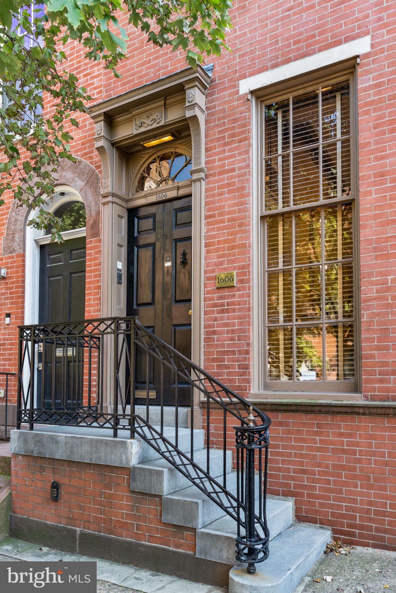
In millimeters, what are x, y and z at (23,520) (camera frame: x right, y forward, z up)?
(-1630, 4715, -2091)

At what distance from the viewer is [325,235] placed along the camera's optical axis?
4.77 m

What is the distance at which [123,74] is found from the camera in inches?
244

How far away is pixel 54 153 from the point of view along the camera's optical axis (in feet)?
18.7

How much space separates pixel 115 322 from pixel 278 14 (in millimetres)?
3512

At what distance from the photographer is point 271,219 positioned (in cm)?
511

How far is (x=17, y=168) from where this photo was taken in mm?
5598

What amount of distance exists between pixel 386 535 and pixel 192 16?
14.9ft

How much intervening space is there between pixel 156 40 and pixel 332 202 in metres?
2.37

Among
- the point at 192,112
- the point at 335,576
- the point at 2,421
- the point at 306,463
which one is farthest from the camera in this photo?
the point at 2,421

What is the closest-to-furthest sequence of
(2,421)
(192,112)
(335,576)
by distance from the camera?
(335,576)
(192,112)
(2,421)

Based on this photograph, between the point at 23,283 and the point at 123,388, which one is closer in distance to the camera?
the point at 123,388

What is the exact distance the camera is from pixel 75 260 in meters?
6.78

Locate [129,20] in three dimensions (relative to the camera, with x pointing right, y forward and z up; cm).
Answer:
(-63, 464, 253)

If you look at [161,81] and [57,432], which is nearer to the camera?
[57,432]

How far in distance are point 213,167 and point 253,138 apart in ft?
1.65

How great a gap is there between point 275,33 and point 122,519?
4.77m

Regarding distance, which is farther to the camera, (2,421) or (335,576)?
(2,421)

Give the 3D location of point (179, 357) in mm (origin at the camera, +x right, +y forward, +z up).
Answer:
(-150, 4043, -487)

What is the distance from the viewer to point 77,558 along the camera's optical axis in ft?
13.9

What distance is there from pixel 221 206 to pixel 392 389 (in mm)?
2426

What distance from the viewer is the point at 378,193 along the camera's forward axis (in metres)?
4.34

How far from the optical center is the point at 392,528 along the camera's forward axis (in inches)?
156
